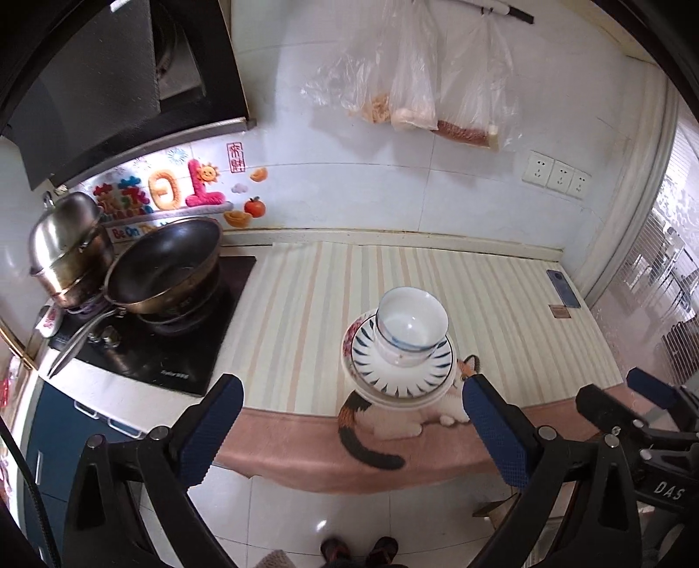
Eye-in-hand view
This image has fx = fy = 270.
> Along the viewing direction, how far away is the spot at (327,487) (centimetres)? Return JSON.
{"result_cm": 41.0}
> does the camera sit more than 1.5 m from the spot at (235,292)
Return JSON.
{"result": false}
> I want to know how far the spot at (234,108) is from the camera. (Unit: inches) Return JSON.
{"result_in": 15.2}
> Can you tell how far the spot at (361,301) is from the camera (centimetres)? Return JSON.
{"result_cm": 58.1}
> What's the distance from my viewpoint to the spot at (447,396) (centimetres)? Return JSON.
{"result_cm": 42.8}
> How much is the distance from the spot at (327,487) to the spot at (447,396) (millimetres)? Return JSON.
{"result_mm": 283}
